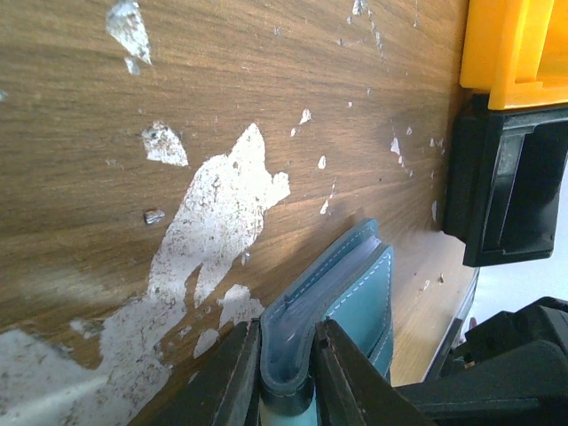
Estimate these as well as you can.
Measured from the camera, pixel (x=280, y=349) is 3.5 inches away.
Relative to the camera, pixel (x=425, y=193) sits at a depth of 9.0 inches.
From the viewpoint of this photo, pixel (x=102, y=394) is 2.5 inches away.
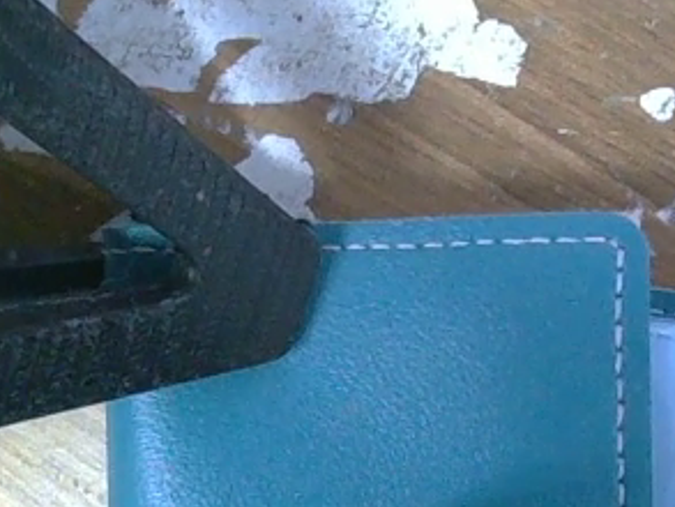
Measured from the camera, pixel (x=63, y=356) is 3.4 inches away.
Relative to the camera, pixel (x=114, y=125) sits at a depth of 3.3 inches.
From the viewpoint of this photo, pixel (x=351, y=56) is 4.8 inches away.
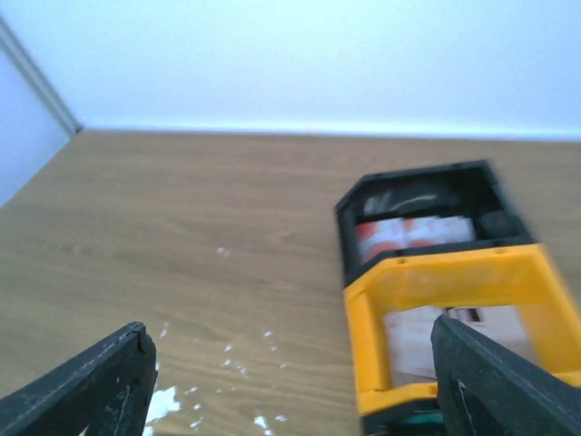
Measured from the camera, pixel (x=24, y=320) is 18.2 inches away.
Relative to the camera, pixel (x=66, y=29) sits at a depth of 24.0 inches.
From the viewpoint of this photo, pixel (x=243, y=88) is 23.9 inches away.
